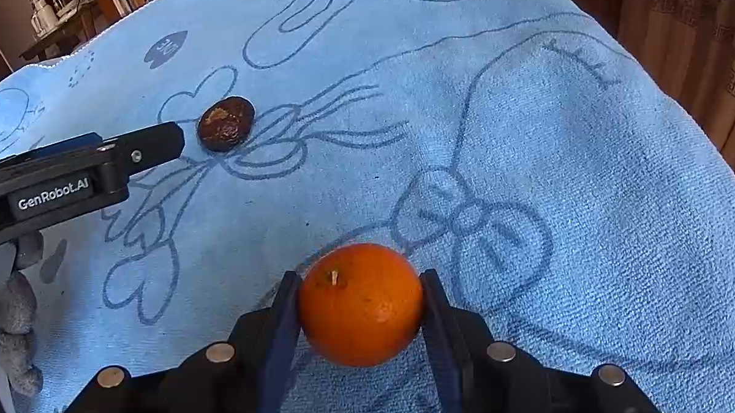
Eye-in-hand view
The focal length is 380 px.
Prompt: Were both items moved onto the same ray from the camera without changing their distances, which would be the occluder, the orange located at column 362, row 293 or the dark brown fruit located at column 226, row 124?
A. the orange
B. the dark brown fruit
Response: A

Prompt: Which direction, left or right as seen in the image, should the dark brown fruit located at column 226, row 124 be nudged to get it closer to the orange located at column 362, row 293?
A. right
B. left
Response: A

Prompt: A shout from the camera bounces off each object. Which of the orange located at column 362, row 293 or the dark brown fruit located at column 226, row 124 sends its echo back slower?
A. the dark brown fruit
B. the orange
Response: A

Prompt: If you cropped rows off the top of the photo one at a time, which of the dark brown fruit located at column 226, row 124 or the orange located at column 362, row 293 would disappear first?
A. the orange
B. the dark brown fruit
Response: B

